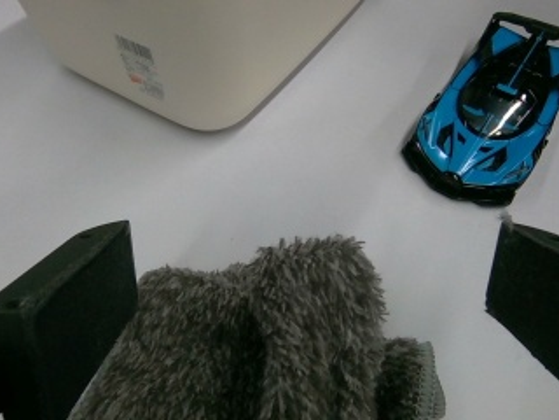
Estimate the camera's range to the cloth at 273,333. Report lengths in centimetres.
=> 9.5 cm
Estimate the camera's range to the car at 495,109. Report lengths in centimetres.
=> 22.2 cm
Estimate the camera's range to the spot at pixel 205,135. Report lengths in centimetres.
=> 24.7 cm
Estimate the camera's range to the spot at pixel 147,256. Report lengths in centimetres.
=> 20.0 cm
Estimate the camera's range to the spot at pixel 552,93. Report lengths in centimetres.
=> 22.9 cm
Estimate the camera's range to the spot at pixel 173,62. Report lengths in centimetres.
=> 19.2 cm
